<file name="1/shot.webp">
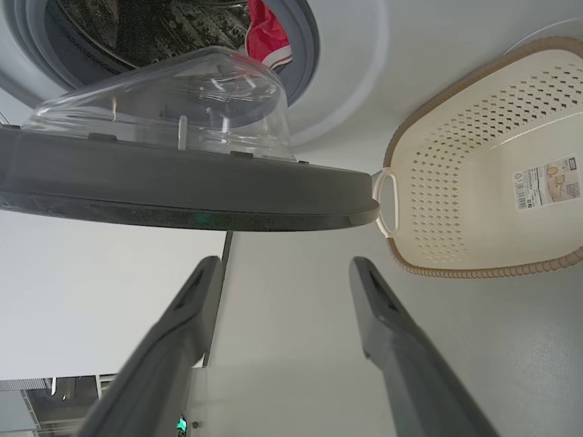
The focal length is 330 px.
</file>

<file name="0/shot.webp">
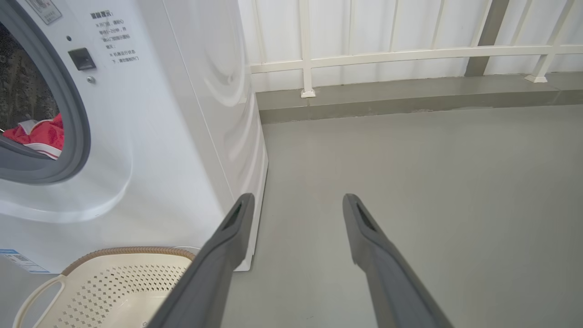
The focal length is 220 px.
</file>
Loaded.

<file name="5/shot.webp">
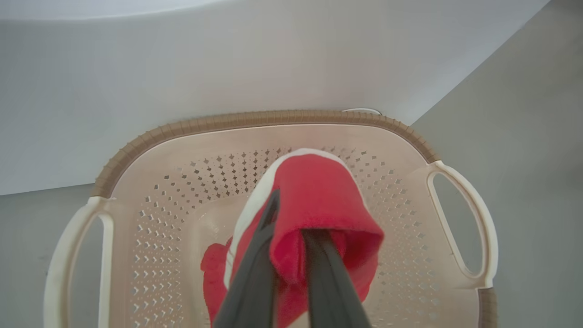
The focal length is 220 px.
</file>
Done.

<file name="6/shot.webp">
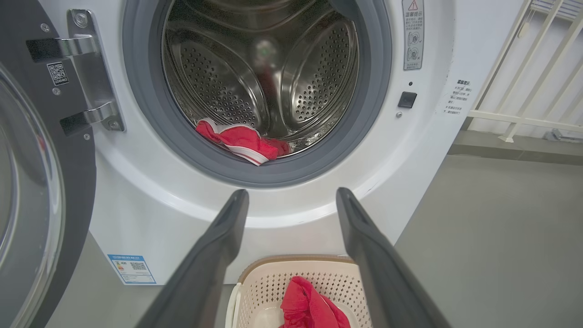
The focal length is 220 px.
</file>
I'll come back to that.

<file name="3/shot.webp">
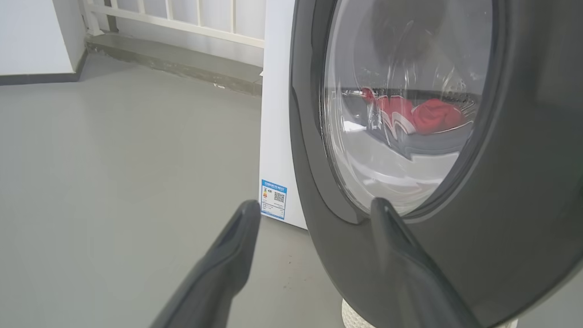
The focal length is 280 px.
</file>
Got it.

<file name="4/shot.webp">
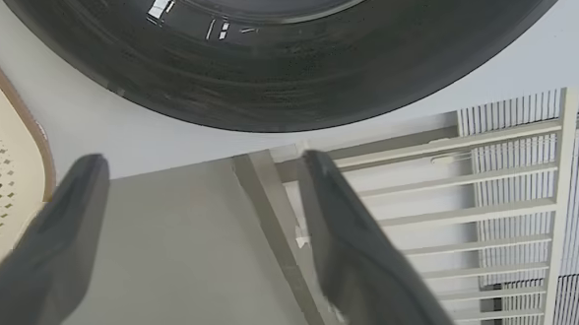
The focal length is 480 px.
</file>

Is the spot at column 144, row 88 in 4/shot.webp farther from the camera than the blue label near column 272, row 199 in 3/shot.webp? No
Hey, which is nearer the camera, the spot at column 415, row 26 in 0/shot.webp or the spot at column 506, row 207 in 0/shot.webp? The spot at column 506, row 207 in 0/shot.webp
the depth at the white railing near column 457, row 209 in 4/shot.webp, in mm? 2069 mm
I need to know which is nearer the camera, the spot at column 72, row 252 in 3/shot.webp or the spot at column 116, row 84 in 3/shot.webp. The spot at column 72, row 252 in 3/shot.webp
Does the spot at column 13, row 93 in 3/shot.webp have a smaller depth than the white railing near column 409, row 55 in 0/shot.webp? No
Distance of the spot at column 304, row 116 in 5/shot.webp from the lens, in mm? 229 mm
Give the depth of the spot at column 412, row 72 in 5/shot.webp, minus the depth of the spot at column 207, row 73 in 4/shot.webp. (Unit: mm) -214 mm
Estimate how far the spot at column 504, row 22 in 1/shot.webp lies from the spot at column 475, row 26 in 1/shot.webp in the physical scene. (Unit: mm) 26 mm
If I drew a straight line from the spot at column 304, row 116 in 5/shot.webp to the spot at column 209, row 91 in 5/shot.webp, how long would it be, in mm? 96 mm
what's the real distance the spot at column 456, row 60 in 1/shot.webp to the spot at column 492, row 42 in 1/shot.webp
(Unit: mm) 36 mm
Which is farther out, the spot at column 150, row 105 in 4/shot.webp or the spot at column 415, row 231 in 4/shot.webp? The spot at column 415, row 231 in 4/shot.webp
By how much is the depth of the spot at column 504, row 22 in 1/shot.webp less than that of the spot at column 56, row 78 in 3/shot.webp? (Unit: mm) 1088 mm
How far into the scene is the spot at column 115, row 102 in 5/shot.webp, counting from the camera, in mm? 164 mm
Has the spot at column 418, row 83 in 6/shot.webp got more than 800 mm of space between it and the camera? No
